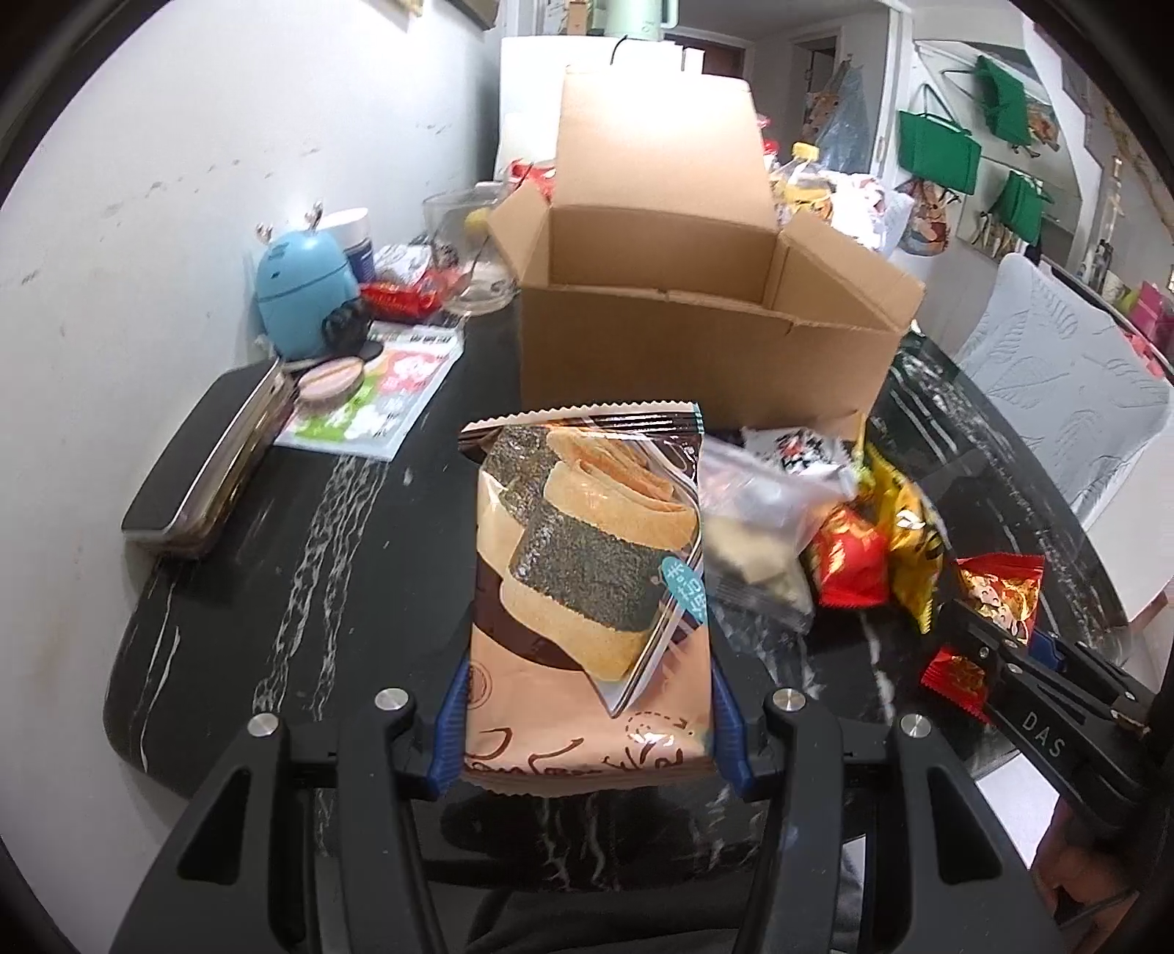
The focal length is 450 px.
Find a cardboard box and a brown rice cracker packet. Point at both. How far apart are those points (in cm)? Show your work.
Cardboard box: at (633, 310), depth ≈ 21.1 cm
Brown rice cracker packet: at (588, 647), depth ≈ 9.2 cm
Difference in the image plane ≈ 12.7 cm
Depth difference = 21.1 - 9.2 = 11.9 cm
Total distance = √(difference in the image plane² + depth difference²) = √(12.7² + 11.9²) = 17.4 cm
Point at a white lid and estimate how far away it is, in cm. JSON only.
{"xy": [348, 227], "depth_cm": 31.7}
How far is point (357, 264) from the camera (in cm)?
34.5
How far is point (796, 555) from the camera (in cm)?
18.6
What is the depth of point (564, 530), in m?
0.10
